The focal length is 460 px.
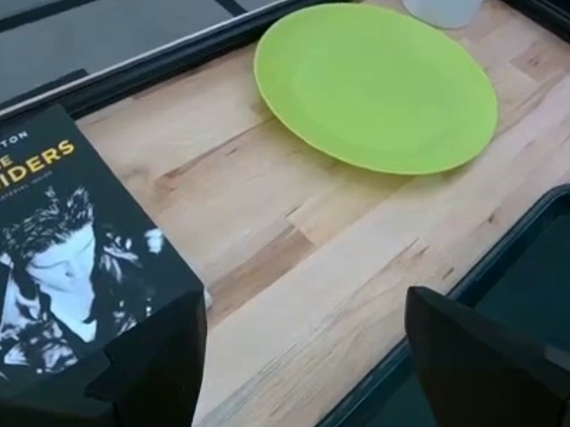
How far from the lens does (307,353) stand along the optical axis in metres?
0.328

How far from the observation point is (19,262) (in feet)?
1.033

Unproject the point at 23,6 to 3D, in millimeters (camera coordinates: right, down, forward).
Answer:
(-1168, -925, 2024)

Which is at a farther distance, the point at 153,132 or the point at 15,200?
the point at 153,132

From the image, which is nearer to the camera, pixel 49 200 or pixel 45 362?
pixel 45 362

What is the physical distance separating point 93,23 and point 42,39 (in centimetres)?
23.5

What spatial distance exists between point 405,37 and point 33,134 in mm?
414

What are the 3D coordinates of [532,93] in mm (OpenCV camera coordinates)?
(287, -139, 554)

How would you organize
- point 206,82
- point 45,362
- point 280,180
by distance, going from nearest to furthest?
point 45,362, point 280,180, point 206,82

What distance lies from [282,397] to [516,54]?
0.522m

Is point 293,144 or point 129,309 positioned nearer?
point 129,309

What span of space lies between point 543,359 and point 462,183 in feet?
1.328

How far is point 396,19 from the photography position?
56.0 cm

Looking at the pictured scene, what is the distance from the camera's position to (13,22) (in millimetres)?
1957

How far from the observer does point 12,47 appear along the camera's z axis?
186.3 cm

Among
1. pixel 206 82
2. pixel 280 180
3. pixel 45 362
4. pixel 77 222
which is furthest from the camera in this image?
pixel 206 82

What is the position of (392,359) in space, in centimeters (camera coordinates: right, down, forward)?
(7.4, 10.2, 32.2)

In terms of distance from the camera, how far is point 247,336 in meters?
0.328

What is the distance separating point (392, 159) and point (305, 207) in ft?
0.336

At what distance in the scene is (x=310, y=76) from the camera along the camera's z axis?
1.625 feet

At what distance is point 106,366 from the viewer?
0.066 meters

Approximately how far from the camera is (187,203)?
38.3cm

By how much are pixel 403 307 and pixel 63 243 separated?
0.259 m
